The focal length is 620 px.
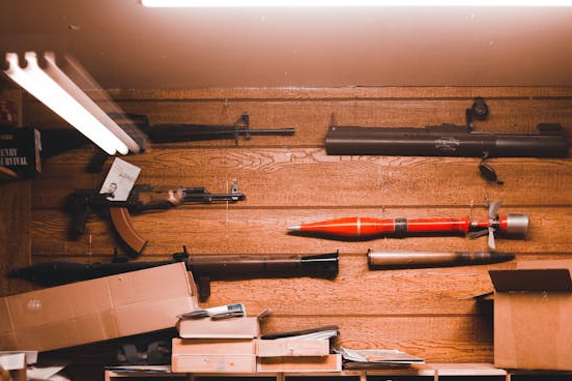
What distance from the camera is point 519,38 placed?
2671mm

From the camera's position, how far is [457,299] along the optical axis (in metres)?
3.22

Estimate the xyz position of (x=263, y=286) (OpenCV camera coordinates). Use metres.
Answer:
(-0.12, 0.50, 3.22)

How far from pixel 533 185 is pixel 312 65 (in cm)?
135

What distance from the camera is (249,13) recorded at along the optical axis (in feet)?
7.74

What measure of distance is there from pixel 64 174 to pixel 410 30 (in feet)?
6.36

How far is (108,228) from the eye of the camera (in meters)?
3.25

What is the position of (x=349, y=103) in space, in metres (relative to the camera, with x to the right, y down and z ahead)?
(0.34, -0.47, 3.35)

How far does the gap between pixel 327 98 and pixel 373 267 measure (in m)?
0.93

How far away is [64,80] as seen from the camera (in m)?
2.38

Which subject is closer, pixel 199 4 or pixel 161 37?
pixel 199 4

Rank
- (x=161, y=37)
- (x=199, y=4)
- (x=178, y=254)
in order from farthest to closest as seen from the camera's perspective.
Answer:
(x=178, y=254), (x=161, y=37), (x=199, y=4)

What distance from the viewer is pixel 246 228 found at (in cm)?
326

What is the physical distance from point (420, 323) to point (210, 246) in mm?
1154

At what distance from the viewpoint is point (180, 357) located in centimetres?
281

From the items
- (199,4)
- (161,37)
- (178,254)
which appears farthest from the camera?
(178,254)

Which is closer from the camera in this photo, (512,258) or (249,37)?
(249,37)

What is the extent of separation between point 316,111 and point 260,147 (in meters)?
0.36

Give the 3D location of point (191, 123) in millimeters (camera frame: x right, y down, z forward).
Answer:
(-511, -360, 3331)

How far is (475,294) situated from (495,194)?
539 mm

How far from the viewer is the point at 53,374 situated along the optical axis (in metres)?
2.97

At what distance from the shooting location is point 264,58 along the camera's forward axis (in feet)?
9.42

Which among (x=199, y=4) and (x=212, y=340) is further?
(x=212, y=340)
